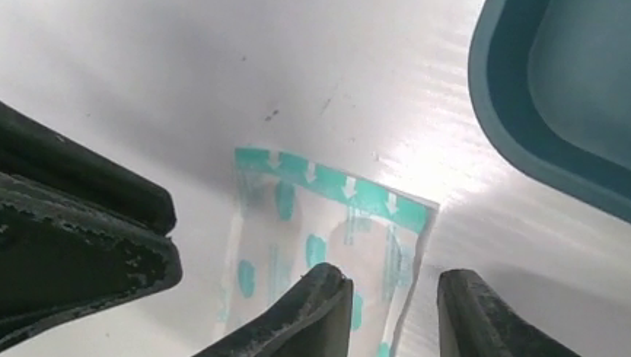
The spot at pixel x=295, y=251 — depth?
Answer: 19.3 cm
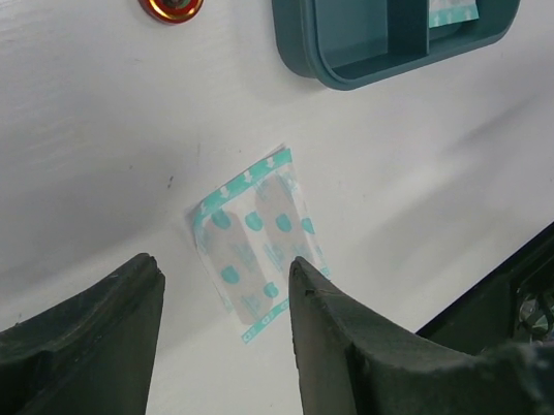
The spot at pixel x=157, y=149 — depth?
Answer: 18.1 cm
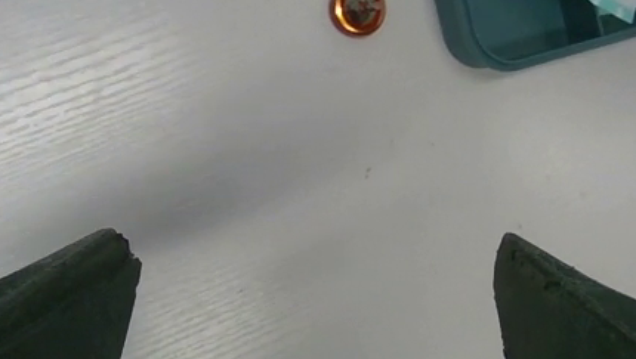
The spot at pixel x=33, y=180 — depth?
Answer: 25.6 cm
